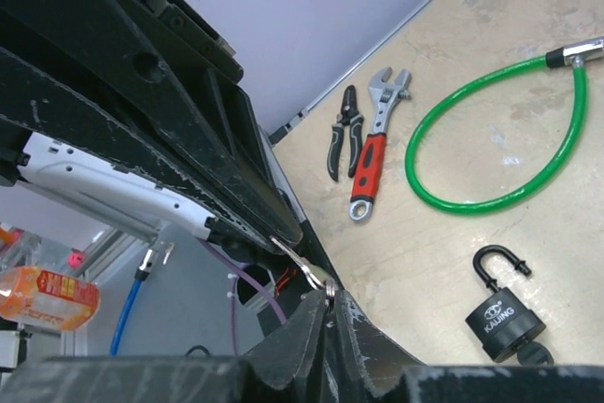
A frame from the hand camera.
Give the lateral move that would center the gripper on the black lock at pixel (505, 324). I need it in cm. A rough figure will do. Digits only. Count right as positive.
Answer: +16
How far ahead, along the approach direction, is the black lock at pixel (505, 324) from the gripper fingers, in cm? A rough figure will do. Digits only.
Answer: 11
